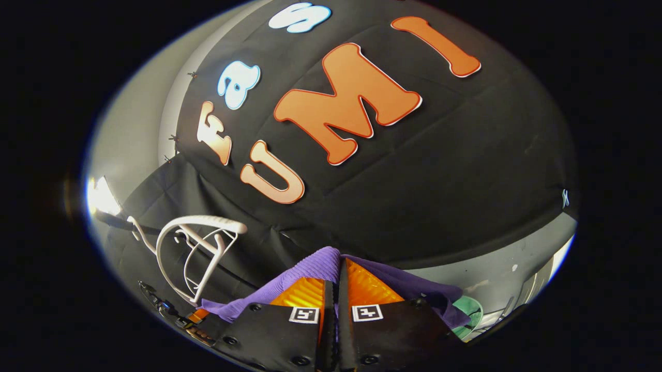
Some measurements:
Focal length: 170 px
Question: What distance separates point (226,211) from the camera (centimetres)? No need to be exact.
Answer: Around 92 cm.

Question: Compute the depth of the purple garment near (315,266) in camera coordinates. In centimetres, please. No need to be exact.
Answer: The purple garment near (315,266) sits about 12 cm away.

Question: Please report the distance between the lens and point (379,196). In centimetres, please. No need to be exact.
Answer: Looks like 59 cm.

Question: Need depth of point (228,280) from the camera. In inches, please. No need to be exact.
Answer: 30 in or so.

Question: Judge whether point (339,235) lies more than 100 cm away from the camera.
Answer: No.

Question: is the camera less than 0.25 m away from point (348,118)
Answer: No.

